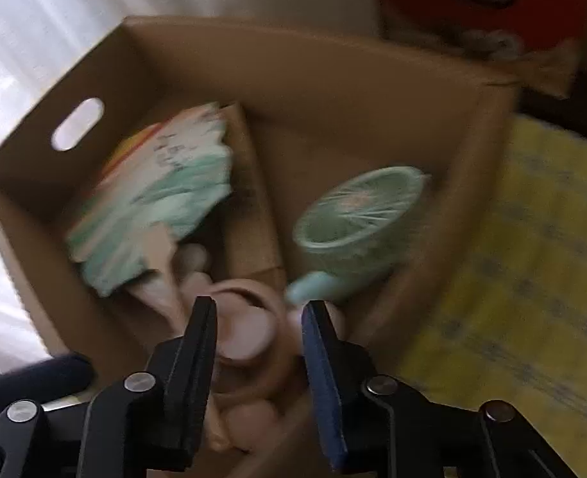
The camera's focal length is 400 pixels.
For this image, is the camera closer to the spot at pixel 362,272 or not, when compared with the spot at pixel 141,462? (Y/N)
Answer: N.
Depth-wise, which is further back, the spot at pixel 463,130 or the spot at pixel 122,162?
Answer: The spot at pixel 122,162.
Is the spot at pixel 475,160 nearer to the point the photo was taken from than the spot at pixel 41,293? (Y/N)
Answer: Y.
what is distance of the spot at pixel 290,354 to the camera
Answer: 222mm.
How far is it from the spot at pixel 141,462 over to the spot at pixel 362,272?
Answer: 169mm.
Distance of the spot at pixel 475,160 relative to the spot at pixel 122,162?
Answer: 344mm.
